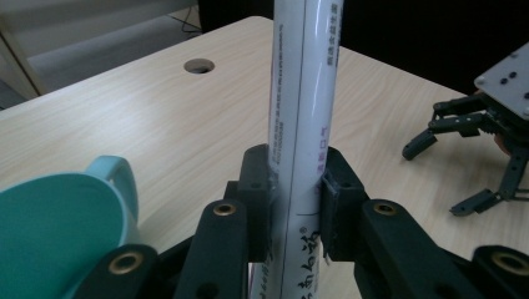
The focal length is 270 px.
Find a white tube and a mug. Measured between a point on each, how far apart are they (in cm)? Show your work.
White tube: at (307, 19), depth ≈ 7.3 cm
Mug: at (69, 212), depth ≈ 17.4 cm
Offset across the image ≈ 15.8 cm
Depth offset = 17.4 − 7.3 = 10.1 cm
Straight-line distance = √(offset across the image² + depth offset²) = √(15.8² + 10.1²) = 18.8 cm
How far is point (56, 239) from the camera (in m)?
0.178
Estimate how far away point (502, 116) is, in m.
0.255
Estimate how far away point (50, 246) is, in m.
0.178
